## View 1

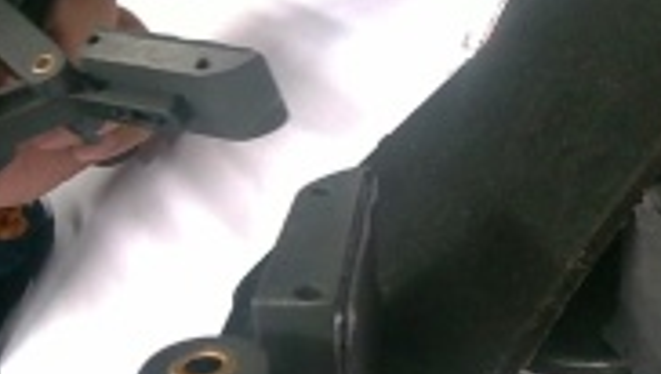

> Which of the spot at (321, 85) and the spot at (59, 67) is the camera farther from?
spot at (321, 85)
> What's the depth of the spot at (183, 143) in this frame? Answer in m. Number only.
0.279
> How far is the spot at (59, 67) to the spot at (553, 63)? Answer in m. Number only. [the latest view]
0.110
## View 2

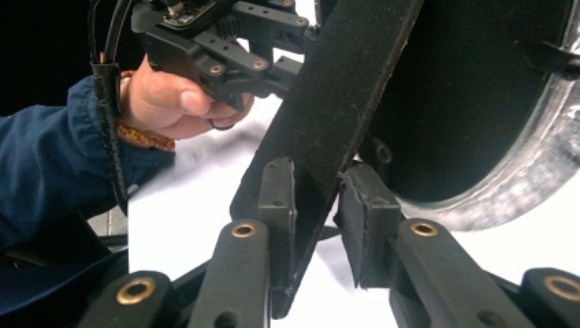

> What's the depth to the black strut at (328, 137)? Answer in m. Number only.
0.093
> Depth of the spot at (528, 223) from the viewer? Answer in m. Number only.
0.139
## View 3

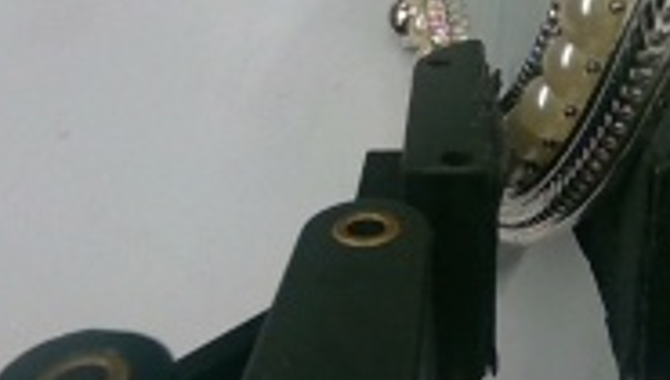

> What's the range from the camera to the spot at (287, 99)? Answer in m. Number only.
0.189
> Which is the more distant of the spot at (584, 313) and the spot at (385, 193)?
spot at (584, 313)
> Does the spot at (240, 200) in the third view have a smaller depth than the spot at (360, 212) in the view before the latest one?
no
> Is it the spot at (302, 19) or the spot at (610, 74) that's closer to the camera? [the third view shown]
spot at (610, 74)
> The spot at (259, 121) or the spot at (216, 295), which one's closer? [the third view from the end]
spot at (259, 121)
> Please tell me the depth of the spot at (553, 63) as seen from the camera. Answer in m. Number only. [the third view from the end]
0.111
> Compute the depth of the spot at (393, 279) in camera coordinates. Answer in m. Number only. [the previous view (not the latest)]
0.067
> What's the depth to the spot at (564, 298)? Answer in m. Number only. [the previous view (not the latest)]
0.050
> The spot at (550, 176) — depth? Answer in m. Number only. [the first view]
0.094
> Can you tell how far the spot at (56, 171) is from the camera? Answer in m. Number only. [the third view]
0.207
